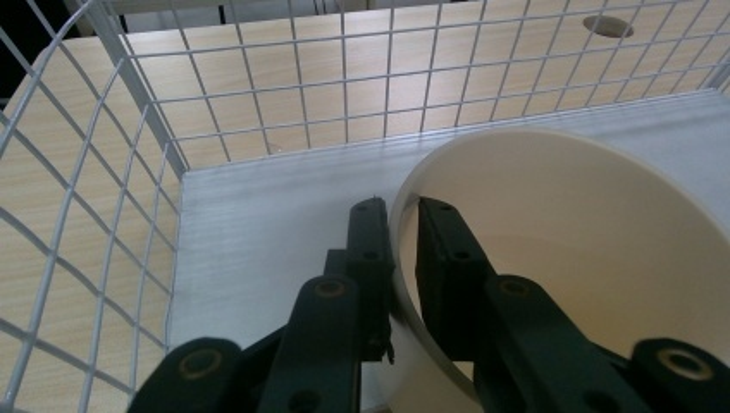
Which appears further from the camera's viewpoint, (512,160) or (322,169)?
(322,169)

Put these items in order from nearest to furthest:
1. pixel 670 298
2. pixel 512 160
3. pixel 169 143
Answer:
pixel 670 298
pixel 512 160
pixel 169 143

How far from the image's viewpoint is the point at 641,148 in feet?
0.796

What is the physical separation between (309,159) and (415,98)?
10.9 cm

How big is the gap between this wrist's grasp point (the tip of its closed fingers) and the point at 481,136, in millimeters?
55

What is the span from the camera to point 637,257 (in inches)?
5.37

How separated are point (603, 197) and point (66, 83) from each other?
394 millimetres

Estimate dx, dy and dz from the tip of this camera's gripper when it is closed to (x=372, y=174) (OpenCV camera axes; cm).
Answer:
(-0.5, -2.7, 11.3)

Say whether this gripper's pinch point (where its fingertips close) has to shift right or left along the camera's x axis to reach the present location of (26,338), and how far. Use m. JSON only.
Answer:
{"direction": "left", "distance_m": 0.089}

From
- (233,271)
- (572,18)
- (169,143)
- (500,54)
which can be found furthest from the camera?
(572,18)

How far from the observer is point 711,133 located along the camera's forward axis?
253mm

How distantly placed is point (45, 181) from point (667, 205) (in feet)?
1.080

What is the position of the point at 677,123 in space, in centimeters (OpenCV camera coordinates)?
(21.9, -5.9, 26.0)

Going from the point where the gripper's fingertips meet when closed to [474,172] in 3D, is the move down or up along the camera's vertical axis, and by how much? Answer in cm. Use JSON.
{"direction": "up", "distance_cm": 2.2}

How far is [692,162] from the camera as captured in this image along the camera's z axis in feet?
0.772

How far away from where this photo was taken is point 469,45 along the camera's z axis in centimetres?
35.0

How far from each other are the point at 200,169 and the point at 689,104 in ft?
1.144

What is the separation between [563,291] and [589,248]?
0.075 ft

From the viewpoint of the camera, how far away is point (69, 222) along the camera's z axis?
8.67 inches

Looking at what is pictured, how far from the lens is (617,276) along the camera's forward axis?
14.6 centimetres

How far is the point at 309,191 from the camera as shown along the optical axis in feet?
0.714

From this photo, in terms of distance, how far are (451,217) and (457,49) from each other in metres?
0.299

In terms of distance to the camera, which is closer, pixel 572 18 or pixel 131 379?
pixel 131 379

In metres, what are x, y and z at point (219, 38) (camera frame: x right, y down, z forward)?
(-0.142, -0.164, 0.361)

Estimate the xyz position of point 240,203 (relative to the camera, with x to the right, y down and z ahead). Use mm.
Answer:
(-71, -2, 212)

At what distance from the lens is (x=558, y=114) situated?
26.5cm

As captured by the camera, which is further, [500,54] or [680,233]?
[500,54]
